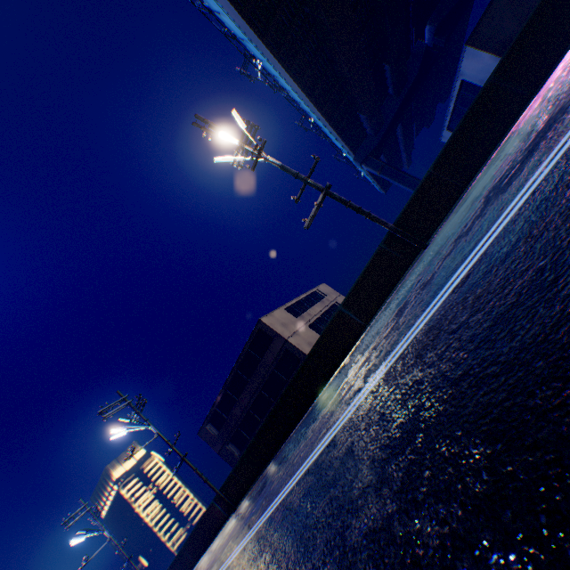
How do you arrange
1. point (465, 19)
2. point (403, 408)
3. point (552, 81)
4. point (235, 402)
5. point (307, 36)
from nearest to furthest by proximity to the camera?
point (403, 408) → point (552, 81) → point (307, 36) → point (235, 402) → point (465, 19)

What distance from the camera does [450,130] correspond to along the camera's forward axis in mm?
29734

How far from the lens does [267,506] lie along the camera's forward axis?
489cm

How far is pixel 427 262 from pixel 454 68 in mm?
83045

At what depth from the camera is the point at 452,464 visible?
105 centimetres

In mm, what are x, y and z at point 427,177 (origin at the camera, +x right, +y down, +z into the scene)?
(4653, -3516, 9336)

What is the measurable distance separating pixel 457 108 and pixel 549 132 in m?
28.0

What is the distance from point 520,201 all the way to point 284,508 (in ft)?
13.3

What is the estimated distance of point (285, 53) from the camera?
64.3 feet

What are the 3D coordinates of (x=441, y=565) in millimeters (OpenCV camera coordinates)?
(445, 798, 812)

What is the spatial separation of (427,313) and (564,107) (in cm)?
297

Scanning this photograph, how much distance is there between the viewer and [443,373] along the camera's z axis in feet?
5.39

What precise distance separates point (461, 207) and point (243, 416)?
26.8 metres

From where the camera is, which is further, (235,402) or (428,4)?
(428,4)

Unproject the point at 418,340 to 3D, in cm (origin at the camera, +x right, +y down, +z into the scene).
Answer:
(124, 52, 266)

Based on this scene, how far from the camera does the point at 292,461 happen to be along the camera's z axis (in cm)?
567

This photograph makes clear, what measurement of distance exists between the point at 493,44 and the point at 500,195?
64.9 ft

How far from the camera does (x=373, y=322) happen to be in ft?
31.7

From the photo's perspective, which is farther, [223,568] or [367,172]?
[367,172]

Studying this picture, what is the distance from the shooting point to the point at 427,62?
38.3 m

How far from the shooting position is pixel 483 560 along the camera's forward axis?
0.71m

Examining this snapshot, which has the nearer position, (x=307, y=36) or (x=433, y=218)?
(x=433, y=218)

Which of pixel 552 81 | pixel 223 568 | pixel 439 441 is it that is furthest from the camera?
pixel 552 81
